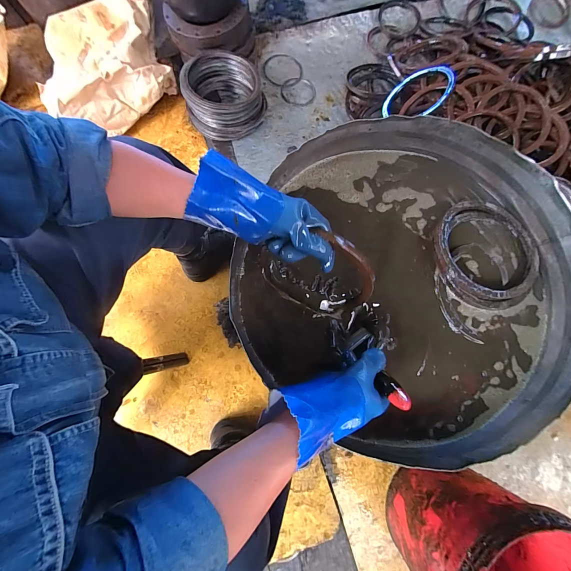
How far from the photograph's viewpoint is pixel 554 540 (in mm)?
550

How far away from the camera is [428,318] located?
0.503 meters

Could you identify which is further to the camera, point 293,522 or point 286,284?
point 293,522

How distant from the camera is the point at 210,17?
793mm

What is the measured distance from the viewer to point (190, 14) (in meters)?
0.768

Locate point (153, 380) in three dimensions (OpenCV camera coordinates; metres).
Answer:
(-0.358, 0.257, 0.754)

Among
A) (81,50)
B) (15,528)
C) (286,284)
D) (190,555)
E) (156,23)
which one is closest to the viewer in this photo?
(15,528)

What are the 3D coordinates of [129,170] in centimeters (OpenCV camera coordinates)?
(-18.0, -13.3, 32.2)

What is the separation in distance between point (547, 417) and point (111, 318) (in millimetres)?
961

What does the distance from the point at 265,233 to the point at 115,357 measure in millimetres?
381

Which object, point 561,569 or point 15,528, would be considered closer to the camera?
point 15,528

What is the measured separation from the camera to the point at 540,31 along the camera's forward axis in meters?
1.100

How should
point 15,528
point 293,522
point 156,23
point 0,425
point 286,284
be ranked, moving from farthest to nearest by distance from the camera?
point 156,23 → point 293,522 → point 286,284 → point 0,425 → point 15,528

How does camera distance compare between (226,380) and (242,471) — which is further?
(226,380)

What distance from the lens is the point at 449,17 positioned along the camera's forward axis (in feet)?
3.400

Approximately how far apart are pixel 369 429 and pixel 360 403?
0.138 m

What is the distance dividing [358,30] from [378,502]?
4.867 feet

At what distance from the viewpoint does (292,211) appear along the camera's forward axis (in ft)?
1.219

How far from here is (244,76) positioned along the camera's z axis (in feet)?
2.796

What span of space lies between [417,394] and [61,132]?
0.587 meters

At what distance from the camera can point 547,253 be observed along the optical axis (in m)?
0.522

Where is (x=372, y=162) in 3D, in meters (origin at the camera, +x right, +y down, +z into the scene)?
(0.177, -0.248, 0.563)

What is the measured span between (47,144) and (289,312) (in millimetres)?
375
